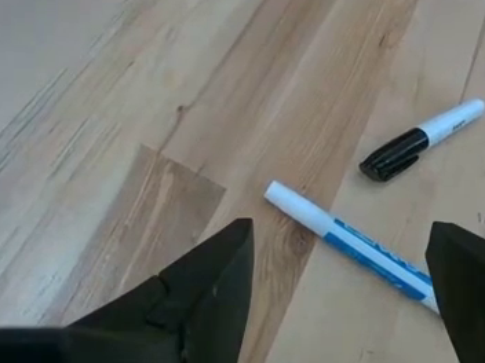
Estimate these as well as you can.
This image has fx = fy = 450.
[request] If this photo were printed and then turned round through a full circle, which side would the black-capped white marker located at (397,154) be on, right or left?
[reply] right
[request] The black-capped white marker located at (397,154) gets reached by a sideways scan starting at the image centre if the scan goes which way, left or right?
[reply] right
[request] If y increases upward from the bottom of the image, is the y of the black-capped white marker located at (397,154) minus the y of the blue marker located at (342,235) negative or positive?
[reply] positive
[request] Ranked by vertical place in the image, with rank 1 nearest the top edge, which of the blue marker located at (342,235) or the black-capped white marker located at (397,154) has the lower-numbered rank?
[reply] the black-capped white marker
